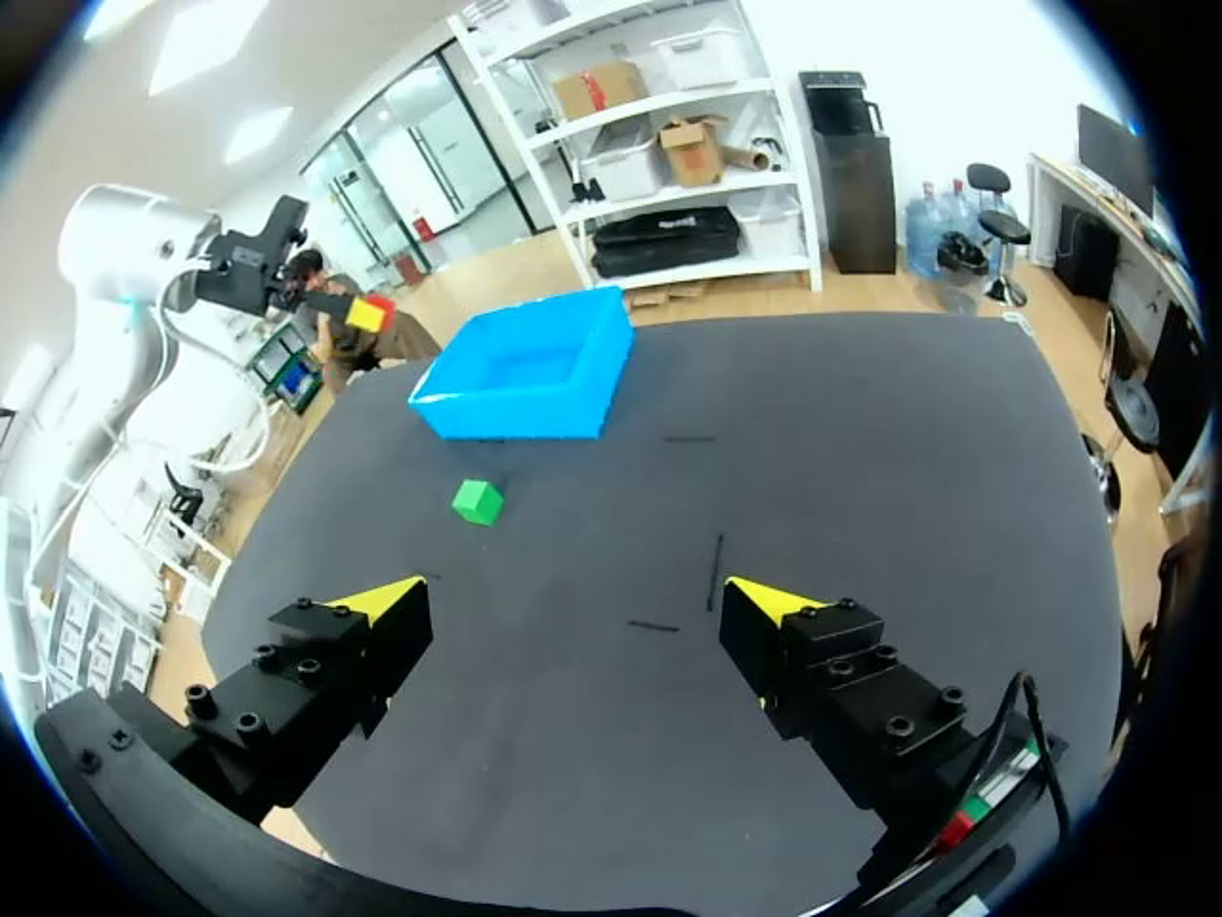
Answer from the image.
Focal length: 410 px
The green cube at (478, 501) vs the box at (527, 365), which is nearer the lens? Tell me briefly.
The green cube is closer to the camera.
